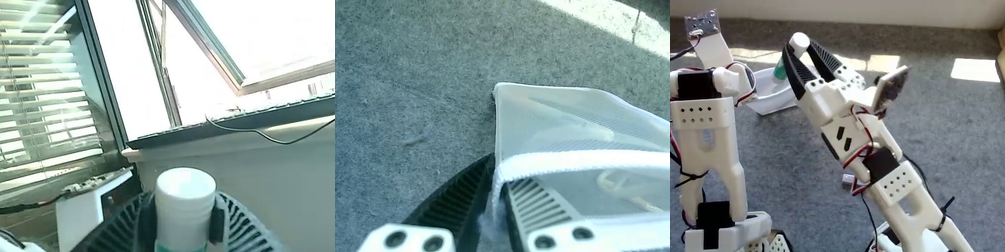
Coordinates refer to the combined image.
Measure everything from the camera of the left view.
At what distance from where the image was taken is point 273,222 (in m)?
0.51

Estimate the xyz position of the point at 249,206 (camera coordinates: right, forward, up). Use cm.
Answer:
(14.1, 54.3, -14.0)

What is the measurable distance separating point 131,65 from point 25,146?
0.972ft

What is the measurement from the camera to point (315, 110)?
396mm

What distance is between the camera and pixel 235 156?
0.53 meters

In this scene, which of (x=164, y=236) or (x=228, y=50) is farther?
(x=228, y=50)

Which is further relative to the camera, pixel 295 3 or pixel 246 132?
pixel 295 3

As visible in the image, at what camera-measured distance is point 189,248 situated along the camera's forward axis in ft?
0.38

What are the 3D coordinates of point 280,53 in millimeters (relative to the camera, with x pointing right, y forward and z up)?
(302, 848, 194)

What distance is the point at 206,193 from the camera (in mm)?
111

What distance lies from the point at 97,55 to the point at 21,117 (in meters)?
0.21

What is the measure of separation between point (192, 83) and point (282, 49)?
0.853ft

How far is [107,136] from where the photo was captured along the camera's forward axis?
0.78m

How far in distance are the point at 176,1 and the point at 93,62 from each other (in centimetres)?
28.2

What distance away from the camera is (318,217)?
1.474 ft

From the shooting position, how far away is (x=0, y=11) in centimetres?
67.9

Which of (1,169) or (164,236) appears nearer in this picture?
(164,236)
